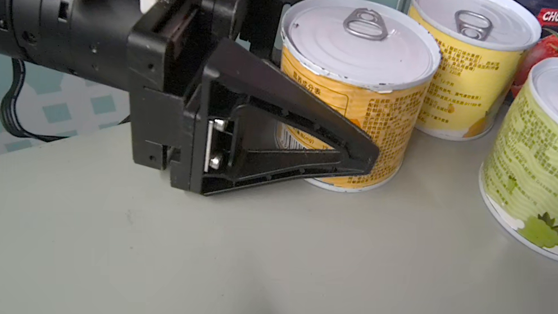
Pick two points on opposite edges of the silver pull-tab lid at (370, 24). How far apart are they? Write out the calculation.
Real size ≈ 2.1 cm
Edge pixels: (346, 16), (387, 30)
Size in pixels = √((387 - 346)² + (30 - 16)²) = 43 px
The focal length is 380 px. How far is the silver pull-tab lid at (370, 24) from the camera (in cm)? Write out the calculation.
Depth = focal length × real size / size in pixels = 380 × 2.1 / 43 = 18.6 cm
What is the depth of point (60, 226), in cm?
15.3
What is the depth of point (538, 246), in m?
0.180
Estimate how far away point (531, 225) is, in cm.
17.8
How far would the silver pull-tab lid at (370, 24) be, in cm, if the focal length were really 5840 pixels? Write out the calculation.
Depth = focal length × real size / size in pixels = 5840 × 2.1 / 43 = 285.2 cm
